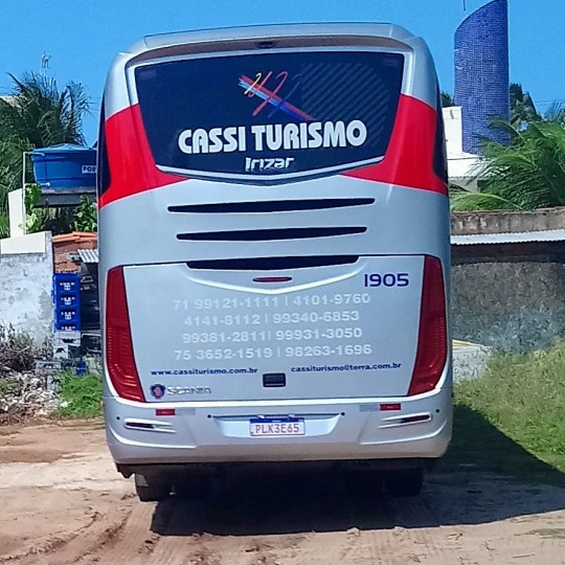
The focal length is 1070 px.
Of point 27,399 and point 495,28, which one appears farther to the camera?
point 495,28

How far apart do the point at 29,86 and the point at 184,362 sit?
79.8ft

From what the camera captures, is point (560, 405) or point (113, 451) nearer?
point (113, 451)

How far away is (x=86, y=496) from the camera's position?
9.68 meters

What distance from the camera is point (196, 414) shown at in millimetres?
7604

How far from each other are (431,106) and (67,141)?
2400cm

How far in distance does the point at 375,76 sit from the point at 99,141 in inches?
82.5

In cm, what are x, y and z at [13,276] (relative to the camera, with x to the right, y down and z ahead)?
(-433, -9, 1714)

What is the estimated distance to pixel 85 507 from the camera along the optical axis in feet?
30.0

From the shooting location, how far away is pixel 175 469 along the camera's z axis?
799 centimetres

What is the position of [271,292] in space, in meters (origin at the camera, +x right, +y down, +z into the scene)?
(-0.08, 0.07, 7.60)

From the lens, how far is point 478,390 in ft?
48.6

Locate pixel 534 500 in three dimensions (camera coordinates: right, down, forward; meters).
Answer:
(2.12, 1.83, 9.06)

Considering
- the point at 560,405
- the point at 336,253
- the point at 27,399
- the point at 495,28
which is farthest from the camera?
the point at 495,28

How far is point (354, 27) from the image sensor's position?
781 centimetres

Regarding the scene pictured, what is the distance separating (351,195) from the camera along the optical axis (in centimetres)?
759

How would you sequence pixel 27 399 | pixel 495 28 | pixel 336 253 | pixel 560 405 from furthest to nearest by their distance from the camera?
pixel 495 28
pixel 27 399
pixel 560 405
pixel 336 253

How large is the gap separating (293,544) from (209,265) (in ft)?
6.86

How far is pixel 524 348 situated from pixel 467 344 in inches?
52.0

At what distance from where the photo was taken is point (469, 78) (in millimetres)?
34499

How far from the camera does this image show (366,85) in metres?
7.72

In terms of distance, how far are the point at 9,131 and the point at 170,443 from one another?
943 inches

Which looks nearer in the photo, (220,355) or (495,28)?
(220,355)
